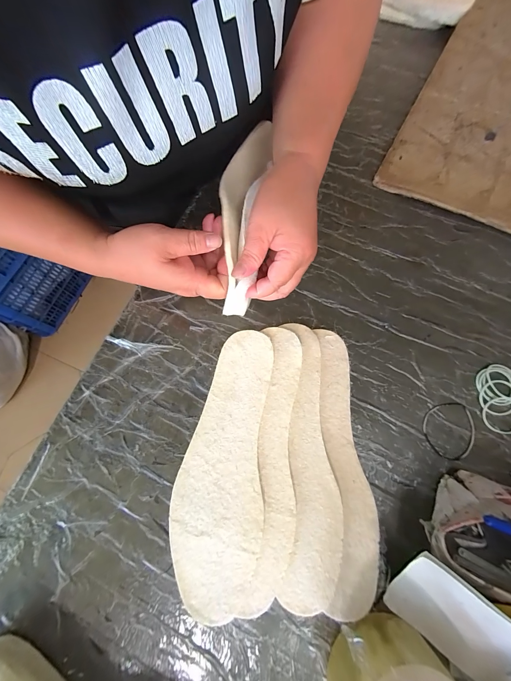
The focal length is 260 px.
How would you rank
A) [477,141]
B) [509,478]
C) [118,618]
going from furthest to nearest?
1. [477,141]
2. [509,478]
3. [118,618]

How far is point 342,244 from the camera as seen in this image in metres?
0.365

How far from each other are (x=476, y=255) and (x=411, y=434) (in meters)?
0.260

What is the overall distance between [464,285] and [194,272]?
344 millimetres

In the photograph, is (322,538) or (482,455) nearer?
(322,538)

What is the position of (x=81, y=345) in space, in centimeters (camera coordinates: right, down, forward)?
(-79.5, 2.2, 119.7)

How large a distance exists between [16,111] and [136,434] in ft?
0.928

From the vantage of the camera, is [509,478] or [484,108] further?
[484,108]

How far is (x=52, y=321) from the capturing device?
1124 mm

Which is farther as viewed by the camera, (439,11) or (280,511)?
(439,11)

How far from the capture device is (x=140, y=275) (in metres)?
0.243

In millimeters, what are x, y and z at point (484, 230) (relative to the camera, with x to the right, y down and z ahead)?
(316, -152, 362)

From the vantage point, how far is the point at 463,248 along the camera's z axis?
1.174 ft

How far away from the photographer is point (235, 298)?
0.874 feet

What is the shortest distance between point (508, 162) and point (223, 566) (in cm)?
61.6

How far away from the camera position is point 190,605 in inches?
9.62

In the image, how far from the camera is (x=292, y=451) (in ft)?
0.920

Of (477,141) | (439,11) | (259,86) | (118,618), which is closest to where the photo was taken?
(259,86)

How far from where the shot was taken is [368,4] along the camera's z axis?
9.42 inches

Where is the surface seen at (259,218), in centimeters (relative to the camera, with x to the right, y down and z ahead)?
(0.4, -10.9, 23.4)

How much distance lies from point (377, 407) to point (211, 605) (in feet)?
0.837

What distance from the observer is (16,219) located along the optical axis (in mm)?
243

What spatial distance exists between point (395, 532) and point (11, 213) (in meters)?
0.485
